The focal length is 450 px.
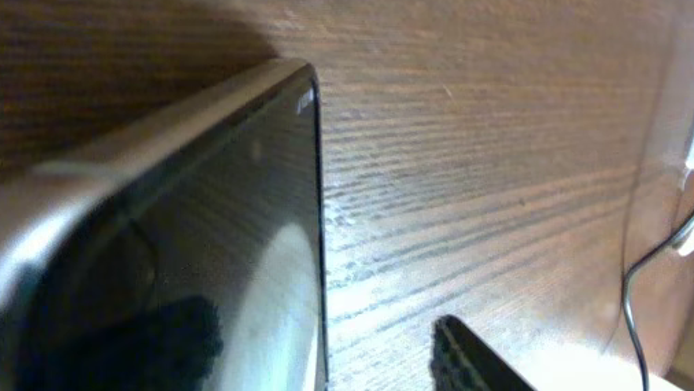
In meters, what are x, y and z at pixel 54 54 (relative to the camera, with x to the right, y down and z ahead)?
(-0.040, -0.019, 0.061)

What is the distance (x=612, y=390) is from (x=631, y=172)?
0.843ft

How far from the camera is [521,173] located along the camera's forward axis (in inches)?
6.26

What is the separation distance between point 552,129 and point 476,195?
48 millimetres

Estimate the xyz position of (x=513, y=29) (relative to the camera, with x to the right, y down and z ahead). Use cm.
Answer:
(4.9, -4.9, 12.9)

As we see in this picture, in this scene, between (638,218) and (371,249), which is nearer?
(371,249)

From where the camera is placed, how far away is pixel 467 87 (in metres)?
0.123

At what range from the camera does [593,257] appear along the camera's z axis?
0.795 feet

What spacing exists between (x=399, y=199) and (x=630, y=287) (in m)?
0.285

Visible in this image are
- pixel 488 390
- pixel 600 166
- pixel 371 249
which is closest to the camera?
pixel 488 390

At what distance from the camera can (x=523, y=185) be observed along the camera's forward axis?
163mm

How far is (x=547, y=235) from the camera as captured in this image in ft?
0.626

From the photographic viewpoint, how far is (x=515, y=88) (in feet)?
0.457

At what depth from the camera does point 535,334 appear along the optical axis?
0.719 ft

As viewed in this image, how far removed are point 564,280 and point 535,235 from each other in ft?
0.188

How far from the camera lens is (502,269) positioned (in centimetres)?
17.2

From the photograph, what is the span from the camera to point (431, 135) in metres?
0.119

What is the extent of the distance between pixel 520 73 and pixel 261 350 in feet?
0.368

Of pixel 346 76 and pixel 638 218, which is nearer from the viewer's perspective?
pixel 346 76

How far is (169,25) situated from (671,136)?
12.51 inches

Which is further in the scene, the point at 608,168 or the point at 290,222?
the point at 608,168

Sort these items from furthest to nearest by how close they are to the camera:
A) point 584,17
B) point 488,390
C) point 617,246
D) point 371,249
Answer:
point 617,246
point 584,17
point 371,249
point 488,390

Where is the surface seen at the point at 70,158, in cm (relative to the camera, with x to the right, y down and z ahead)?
(-3.9, -0.5, 6.2)
